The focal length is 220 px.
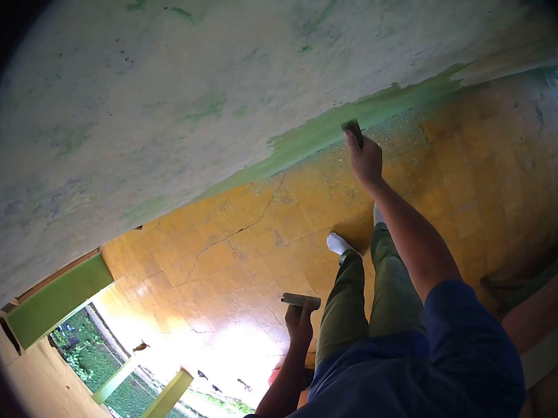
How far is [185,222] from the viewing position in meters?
1.53

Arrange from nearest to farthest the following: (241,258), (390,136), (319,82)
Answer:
(319,82) → (390,136) → (241,258)

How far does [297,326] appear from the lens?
0.44m

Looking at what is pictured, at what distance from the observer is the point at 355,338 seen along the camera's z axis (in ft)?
1.70

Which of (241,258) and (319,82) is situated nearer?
(319,82)

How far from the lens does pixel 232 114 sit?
0.21 metres

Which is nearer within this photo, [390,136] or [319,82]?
[319,82]

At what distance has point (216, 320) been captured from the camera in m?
1.77

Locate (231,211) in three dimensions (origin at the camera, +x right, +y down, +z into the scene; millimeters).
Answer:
(-308, 16, 1374)

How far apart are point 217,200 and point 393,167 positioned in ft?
3.54

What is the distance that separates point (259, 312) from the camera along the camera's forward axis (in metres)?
1.56

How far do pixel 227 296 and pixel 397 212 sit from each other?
1581 millimetres

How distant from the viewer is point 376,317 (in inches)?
21.44

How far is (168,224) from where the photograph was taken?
1598 millimetres

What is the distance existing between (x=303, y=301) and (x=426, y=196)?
36.24 inches

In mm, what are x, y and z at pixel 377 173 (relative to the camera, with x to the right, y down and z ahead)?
(206, -76, 416)

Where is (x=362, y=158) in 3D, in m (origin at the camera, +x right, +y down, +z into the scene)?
(0.172, -0.108, 0.418)

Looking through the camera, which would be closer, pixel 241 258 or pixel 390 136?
pixel 390 136

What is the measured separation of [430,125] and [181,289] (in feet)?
7.62

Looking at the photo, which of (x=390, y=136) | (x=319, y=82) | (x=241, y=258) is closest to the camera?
(x=319, y=82)

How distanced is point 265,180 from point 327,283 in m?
0.74

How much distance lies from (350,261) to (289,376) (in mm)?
723

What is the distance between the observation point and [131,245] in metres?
1.98
